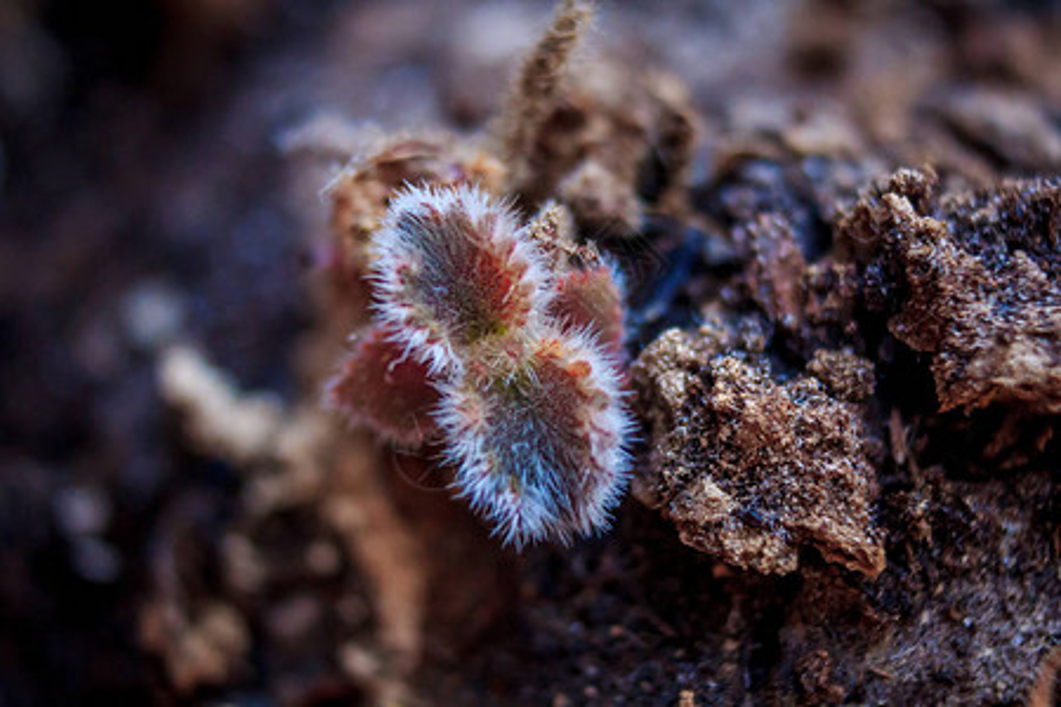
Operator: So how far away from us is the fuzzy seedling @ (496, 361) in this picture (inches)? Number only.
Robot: 1.5
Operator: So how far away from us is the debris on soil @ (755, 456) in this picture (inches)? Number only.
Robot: 1.5
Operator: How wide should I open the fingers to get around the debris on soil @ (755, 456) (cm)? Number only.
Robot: 0.8
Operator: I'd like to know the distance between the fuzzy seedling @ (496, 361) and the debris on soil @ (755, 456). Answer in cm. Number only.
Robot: 0.9
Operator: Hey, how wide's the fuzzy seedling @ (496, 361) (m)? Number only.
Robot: 0.010
